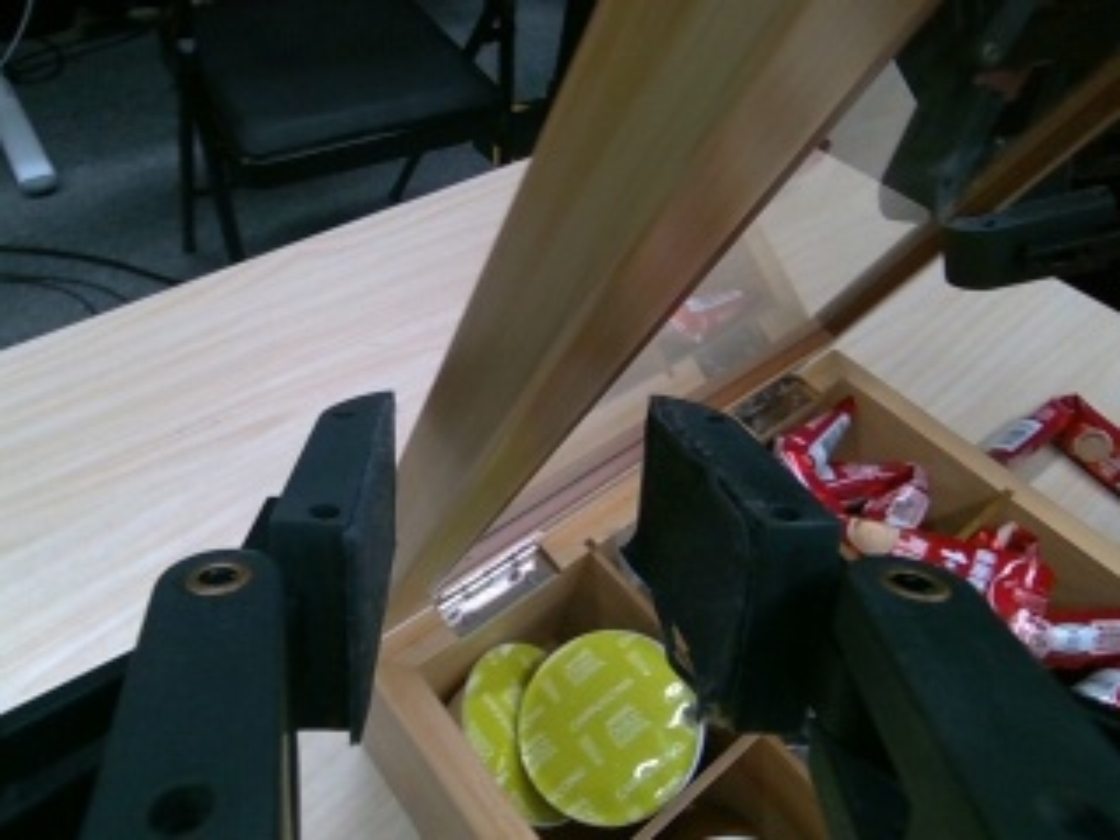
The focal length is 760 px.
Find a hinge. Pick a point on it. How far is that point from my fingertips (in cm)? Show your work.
Where the fingertips would meet: pixel (523, 470), depth: about 11.4 cm
Hinge: pixel (512, 575), depth: about 23.1 cm
Forward = object depth - fingertip depth = 23.1 - 11.4 = 11.7 cm
Right of the fingertips: about 0.7 cm
Down from the fingertips: about 4.0 cm
Distance = sqrt(forward^2 + right^2 + down^2) = sqrt(11.7^2 + 0.7^2 + 4.0^2) = 12.4 cm
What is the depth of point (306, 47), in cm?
105.0
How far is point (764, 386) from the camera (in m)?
0.291
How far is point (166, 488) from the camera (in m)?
0.329
